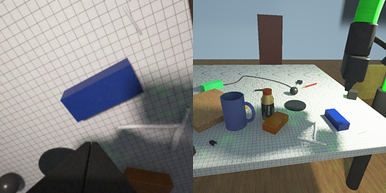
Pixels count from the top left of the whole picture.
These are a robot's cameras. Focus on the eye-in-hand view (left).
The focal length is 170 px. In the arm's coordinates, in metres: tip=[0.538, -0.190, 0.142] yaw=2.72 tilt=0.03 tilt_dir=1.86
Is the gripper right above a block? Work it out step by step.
Block: pixel (102, 90)
Going straight down, the gripper lands at: (97, 86)
Gap right in the picture ≈ 0.006 m
Gap up in the picture ≈ -0.006 m
Picture right, in the arm's axes = (cos(yaw), sin(yaw)) = (cos(2.72), sin(2.72)) = (-0.912, 0.409)
Picture up, in the arm's axes = (-sin(yaw), cos(yaw)) = (-0.409, -0.912)
Move = gap right · picture right + gap up · picture up = 0.006 · (-0.912, 0.409) + (-0.006) · (-0.409, -0.912) = (-0.003, 0.008) m
Goal = tip + move = (0.538, -0.190) + (-0.003, 0.008) = (0.535, -0.182) m
Length of the move = √((-0.003)² + 0.008²) = 0.009 m
Lined up (within 0.02 m)? 0.009 < 0.02, so yes
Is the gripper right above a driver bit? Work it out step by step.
Driver bit: pixel (132, 20)
Going straight down, the gripper lands at: (97, 86)
Gap right in the picture ≈ 0.038 m
Gap up in the picture ≈ 0.069 m
Picture right, in the arm's axes = (cos(yaw), sin(yaw)) = (cos(2.72), sin(2.72)) = (-0.912, 0.409)
Picture up, in the arm's axes = (-sin(yaw), cos(yaw)) = (-0.409, -0.912)
Move = gap right · picture right + gap up · picture up = 0.038 · (-0.912, 0.409) + 0.069 · (-0.409, -0.912) = (-0.063, -0.047) m
Goal = tip + move = (0.538, -0.190) + (-0.063, -0.047) = (0.475, -0.237) m
Length of the move = √((-0.063)² + (-0.047)²) = 0.079 m
Lined up (within 0.02 m)? 0.079 ≥ 0.02, so no
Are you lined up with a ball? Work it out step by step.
Ball: pixel (8, 183)
Going straight down, the gripper lands at: (97, 86)
Gap right in the picture ≈ -0.153 m
Gap up in the picture ≈ -0.184 m
Picture right, in the arm's axes = (cos(yaw), sin(yaw)) = (cos(2.72), sin(2.72)) = (-0.912, 0.409)
Picture up, in the arm's axes = (-sin(yaw), cos(yaw)) = (-0.409, -0.912)
Move = gap right · picture right + gap up · picture up = -0.153 · (-0.912, 0.409) + (-0.184) · (-0.409, -0.912) = (0.215, 0.105) m
Goal = tip + move = (0.538, -0.190) + (0.215, 0.105) = (0.753, -0.085) m
Length of the move = √(0.215² + 0.105²) = 0.239 m
Lined up (within 0.02 m)? 0.239 ≥ 0.02, so no
